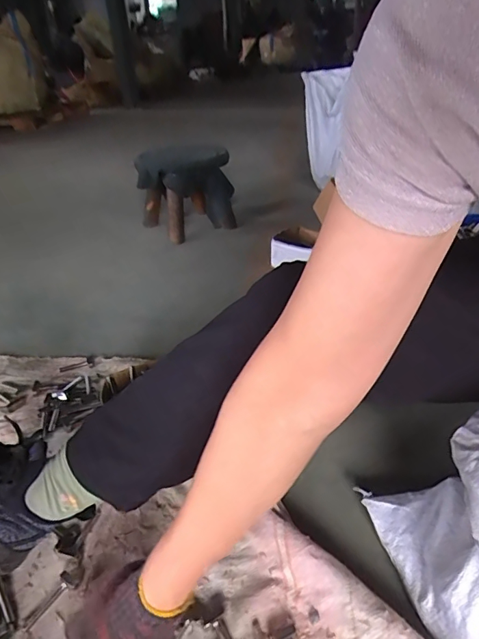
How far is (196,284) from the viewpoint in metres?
1.07

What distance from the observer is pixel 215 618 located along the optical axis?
0.43m

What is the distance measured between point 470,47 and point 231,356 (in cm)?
29.1

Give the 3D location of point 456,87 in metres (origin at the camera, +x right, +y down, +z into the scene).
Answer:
(0.091, -0.097, 0.186)

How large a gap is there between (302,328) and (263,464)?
112mm

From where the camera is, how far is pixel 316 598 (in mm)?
438

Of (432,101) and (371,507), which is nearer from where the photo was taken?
(432,101)

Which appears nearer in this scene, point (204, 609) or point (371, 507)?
point (204, 609)

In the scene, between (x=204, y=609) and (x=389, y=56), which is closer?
(x=389, y=56)

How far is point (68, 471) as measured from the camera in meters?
0.46

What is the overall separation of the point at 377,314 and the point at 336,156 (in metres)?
1.50

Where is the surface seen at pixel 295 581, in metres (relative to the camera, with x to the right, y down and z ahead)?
(0.058, 0.268, 0.454)

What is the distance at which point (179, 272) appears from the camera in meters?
1.09

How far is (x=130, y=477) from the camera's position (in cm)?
44.2

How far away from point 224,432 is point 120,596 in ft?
0.58

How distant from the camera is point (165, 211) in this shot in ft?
4.79

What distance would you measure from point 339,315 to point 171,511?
400 millimetres

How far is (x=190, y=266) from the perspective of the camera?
3.750 feet

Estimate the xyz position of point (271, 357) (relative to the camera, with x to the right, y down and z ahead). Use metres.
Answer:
(0.022, 0.026, 0.304)

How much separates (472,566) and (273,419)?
23.4cm

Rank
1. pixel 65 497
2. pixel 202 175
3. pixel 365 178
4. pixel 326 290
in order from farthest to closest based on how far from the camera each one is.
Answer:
pixel 202 175 → pixel 65 497 → pixel 326 290 → pixel 365 178

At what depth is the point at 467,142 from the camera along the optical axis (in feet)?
0.65

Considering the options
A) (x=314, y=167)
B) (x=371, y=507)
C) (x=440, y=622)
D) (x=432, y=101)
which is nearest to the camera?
(x=432, y=101)
